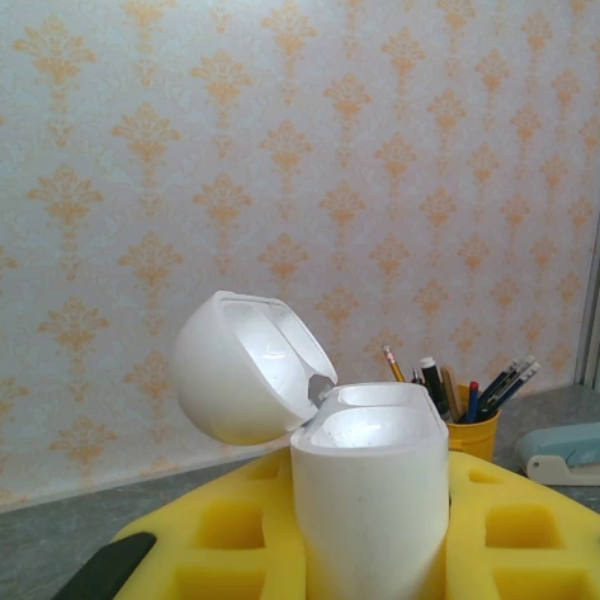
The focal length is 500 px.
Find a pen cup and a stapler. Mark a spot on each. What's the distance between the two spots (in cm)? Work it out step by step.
Pen cup: at (473, 438), depth ≈ 42.9 cm
Stapler: at (598, 453), depth ≈ 54.2 cm
Gap across the image ≈ 16.7 cm
Depth gap = 54.2 - 42.9 = 11.3 cm
Total distance = sqrt(gap across the image^2 + depth gap^2) = sqrt(16.7^2 + 11.3^2) = 20.2 cm
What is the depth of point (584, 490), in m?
0.538
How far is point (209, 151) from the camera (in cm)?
51.3
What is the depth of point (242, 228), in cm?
54.7
